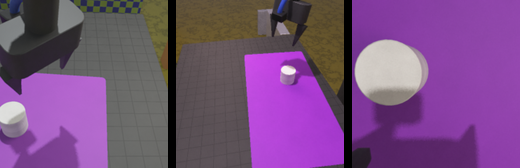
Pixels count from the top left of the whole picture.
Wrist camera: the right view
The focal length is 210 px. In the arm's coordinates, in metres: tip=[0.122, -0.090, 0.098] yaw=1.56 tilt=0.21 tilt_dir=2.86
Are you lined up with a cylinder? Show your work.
Cylinder: at (390, 71)
Spot straight below the gripper: (456, 100)
Offset right in the image ≈ -0.054 m
Offset up in the image ≈ 0.033 m
Image right, in the arm's axes = (cos(yaw), sin(yaw)) = (cos(1.56), sin(1.56)) = (0.011, 1.000)
Image up, in the arm's axes = (-sin(yaw), cos(yaw)) = (-1.000, 0.011)
Move = offset right * image right + offset up * image up = -0.054 * (0.011, 1.000) + 0.033 * (-1.000, 0.011) = (-0.034, -0.054) m
Goal = tip + move = (0.122, -0.090) + (-0.034, -0.054) = (0.088, -0.144) m
Distance to move = sqrt((-0.034)^2 + (-0.054)^2) = 0.064 m
Lined up (within 0.02 m)? 0.064 >= 0.02, so no
